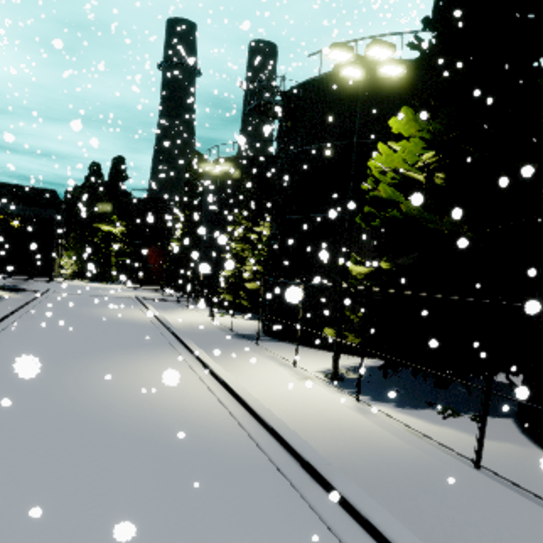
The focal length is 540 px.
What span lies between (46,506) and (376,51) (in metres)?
14.7

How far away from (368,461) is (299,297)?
587cm

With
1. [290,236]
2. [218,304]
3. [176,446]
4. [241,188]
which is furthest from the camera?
[218,304]

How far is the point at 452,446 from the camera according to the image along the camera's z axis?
1059 cm

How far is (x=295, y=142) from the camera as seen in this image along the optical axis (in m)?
27.2

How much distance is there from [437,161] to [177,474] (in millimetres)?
13707

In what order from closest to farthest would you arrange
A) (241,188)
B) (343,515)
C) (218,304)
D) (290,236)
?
(343,515)
(290,236)
(241,188)
(218,304)

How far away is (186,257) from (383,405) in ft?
146

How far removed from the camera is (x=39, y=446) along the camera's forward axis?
934 cm

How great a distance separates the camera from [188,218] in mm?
55971

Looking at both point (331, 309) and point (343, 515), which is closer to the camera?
point (343, 515)

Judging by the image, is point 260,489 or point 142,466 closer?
point 260,489

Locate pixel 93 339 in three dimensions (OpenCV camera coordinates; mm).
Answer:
(-7244, 2943, 22756)

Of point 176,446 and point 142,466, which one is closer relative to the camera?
point 142,466

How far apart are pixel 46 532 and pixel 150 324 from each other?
80.2ft

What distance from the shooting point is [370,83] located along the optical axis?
23878mm

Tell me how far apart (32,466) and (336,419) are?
21.5 ft

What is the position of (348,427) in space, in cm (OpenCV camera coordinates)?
(174, 351, 1161)

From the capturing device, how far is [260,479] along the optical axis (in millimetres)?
8354

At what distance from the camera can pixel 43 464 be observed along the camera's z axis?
8473 mm

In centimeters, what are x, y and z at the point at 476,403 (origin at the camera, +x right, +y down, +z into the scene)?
(607, 391, 1508)

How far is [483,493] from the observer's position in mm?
8056

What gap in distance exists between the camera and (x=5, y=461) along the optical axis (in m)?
8.52
